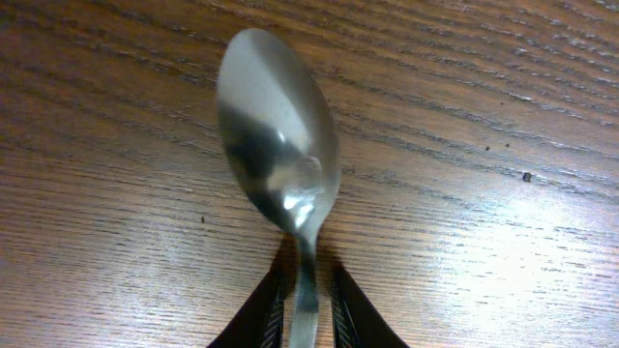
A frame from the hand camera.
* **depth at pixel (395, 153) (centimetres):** 7.8
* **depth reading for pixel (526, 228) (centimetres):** 8.8
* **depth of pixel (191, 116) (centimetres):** 7.4
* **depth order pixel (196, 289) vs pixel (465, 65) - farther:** pixel (196, 289)
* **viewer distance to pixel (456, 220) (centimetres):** 8.6
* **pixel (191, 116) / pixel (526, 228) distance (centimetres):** 9.4
